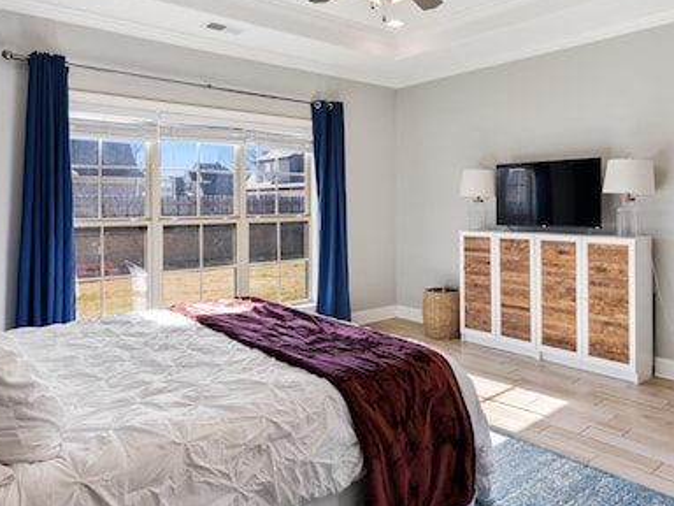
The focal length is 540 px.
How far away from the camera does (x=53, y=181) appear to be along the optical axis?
3827mm

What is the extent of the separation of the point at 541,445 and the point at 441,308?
2287 mm

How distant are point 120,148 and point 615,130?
3.95m

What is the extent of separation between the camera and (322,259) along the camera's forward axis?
5.41m

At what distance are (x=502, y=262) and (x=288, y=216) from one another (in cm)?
212

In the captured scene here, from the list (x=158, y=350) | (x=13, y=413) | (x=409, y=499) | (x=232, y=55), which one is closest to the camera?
(x=13, y=413)

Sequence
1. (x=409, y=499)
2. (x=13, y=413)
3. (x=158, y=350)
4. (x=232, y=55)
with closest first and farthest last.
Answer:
(x=13, y=413) → (x=409, y=499) → (x=158, y=350) → (x=232, y=55)

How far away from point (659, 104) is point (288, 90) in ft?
10.4

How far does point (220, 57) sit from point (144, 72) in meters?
0.70

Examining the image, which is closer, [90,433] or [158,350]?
[90,433]

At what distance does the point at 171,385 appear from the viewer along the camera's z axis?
83.5 inches

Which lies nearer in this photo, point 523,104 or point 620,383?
point 620,383

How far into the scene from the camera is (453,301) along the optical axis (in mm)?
5269

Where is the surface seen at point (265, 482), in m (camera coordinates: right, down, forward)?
(-0.22, 0.73, 1.83)

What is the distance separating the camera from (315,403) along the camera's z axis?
2006 millimetres

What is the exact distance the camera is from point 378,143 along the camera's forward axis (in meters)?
5.86

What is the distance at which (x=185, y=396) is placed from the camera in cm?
200

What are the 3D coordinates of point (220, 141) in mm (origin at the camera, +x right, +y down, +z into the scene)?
(-1029, -998, 4807)

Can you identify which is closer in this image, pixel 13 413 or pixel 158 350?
pixel 13 413

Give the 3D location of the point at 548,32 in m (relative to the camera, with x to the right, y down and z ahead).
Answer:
(1.74, -1.81, 4.23)

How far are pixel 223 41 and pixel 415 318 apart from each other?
344 centimetres

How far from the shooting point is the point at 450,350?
4.90m

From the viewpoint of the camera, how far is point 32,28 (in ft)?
12.4
